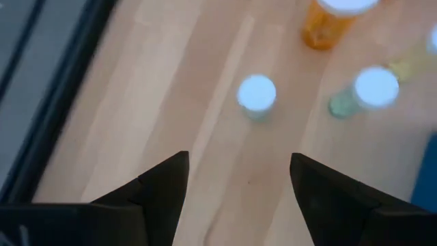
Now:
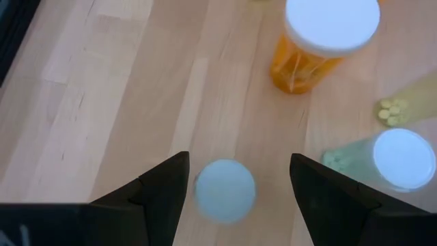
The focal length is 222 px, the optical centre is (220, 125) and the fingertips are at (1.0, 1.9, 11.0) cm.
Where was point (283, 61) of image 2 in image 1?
[311, 21]
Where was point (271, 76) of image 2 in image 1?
[301, 34]
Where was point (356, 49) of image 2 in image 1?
[365, 10]
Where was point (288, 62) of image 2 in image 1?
[314, 21]
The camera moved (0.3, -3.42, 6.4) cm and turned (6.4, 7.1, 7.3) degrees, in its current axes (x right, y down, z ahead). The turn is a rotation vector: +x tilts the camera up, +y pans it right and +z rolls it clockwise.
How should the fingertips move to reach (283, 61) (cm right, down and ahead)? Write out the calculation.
Match in image 1: (311, 21)
Lens distortion: small
Corrected for the turn = (311, 21) rotated by (-6.4, -7.1, -7.3) degrees = (266, 45)
Shift in x = 266 − 283 = -17 px
Pixels from centre = 266 − 220 = 46 px
Depth = (focal length × move right − pixels from centre × move ahead) ÷ shift = (222 × 0.3 − 46 × 6.4) ÷ (-17) = (66.6 − 294.4) ÷ (-17) = -227.8 ÷ (-17) = 13.4 cm
Right of the camera = (x − centre x) × depth ÷ focal length = (283 − 220) × 13.4 ÷ 222 = 3.8 cm
Down from the camera = (y − centre y) × depth ÷ focal length = (61 − 125) × 13.4 ÷ 222 = -3.9 cm
Offset = (right, down, depth) − fingertips = (3.8, -3.9, 13.4) − (1.0, 1.9, 11.0) = (2.8, -5.8, 2.4) cm
Between the fingers? no
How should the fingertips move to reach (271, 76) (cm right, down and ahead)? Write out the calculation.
Match in image 1: (301, 34)
Lens distortion: small, but the parallax is too slight for a reliable depth
Depth by eye ≈ 16.8 cm
Right of the camera = (x − centre x) × depth ÷ focal length = (271 − 220) × 16.8 ÷ 222 = 3.9 cm
Down from the camera = (y − centre y) × depth ÷ focal length = (76 − 125) × 16.8 ÷ 222 = -3.7 cm
Offset = (right, down, depth) − fingertips = (3.9, -3.7, 16.8) − (1.0, 1.9, 11.0) = (2.9, -5.6, 5.8) cm
Between the fingers? no
